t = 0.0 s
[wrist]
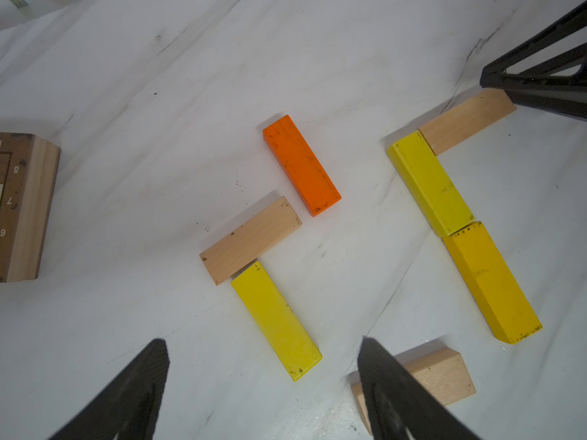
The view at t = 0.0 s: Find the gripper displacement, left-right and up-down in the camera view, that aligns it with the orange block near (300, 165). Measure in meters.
Right by 0.032 meters / up by 0.025 meters.
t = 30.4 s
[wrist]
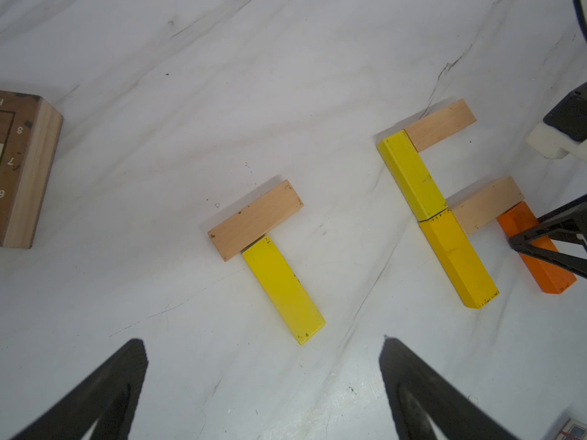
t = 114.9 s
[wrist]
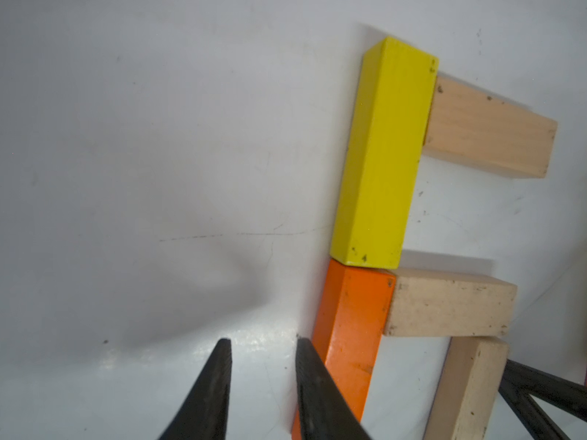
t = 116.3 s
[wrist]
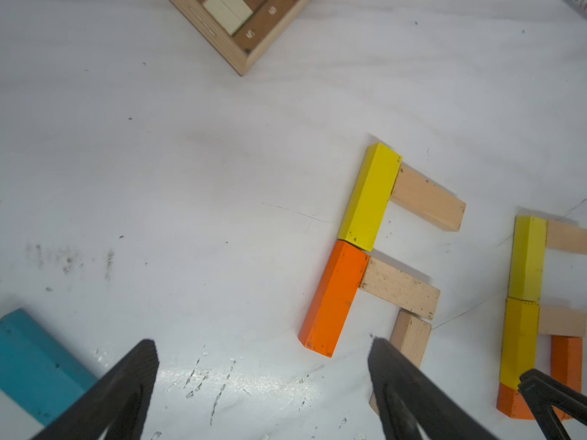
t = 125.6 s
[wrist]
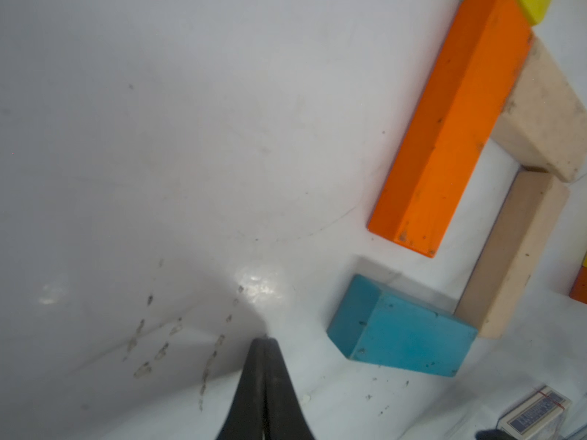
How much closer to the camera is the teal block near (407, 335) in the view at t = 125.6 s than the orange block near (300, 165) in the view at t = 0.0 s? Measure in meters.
0.115 meters.
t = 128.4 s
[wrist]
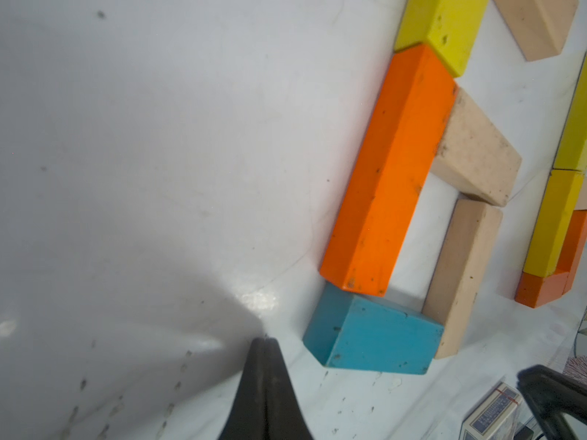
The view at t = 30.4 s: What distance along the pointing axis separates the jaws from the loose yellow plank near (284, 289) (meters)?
0.103 meters.
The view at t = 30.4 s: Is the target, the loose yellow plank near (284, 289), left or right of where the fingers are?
Right.
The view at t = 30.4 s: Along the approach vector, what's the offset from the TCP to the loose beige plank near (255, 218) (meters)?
0.138 meters.
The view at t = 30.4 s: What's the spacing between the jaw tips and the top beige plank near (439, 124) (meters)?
0.299 meters.
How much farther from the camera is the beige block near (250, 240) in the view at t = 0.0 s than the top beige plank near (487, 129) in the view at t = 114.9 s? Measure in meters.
0.095 meters.
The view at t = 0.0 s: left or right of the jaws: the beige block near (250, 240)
Left.
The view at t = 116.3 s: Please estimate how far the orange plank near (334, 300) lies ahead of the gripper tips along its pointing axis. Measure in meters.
0.094 meters.
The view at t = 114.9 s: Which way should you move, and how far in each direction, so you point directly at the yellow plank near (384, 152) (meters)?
Right by 0.050 meters / up by 0.063 meters.
